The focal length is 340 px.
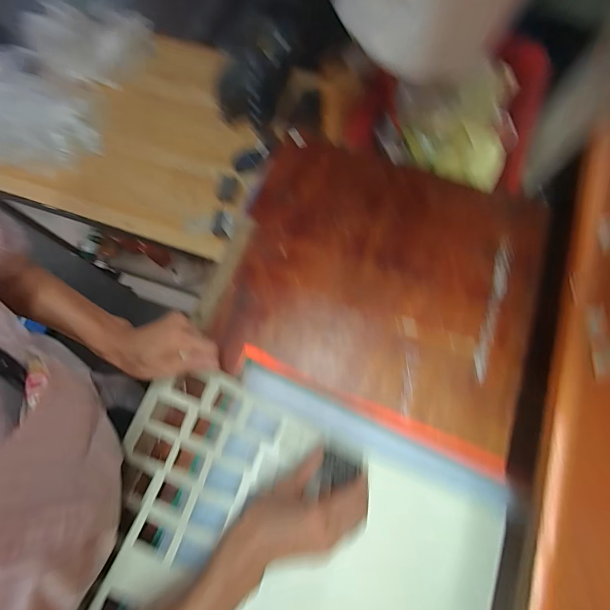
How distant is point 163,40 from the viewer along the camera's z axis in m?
0.992

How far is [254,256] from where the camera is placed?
0.550 m

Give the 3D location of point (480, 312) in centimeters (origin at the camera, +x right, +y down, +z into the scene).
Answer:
(27.0, 1.2, 52.6)

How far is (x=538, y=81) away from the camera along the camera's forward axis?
71.9cm

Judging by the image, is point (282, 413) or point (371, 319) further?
point (371, 319)

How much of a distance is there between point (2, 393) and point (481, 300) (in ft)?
1.892

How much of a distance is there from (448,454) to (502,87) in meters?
0.745

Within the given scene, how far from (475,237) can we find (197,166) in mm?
686

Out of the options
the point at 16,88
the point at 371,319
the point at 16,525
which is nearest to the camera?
the point at 16,525

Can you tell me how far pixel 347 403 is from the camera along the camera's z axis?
0.476m

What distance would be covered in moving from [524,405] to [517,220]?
0.982 feet

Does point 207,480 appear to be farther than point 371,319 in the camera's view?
No

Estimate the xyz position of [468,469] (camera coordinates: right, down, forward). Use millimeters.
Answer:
(208, 209, 435)

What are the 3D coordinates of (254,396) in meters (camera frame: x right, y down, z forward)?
(-0.066, 0.120, 0.447)

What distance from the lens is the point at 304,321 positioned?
535 millimetres

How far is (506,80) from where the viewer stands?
2.365 feet

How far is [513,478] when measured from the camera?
43.3 cm

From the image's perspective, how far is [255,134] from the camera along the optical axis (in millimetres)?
862

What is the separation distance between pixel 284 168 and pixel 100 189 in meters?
0.530

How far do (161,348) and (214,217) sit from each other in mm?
482

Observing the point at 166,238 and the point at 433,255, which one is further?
the point at 166,238

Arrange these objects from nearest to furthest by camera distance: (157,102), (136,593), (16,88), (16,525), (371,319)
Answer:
(16,525) < (136,593) < (371,319) < (16,88) < (157,102)

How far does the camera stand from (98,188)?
2.805 feet
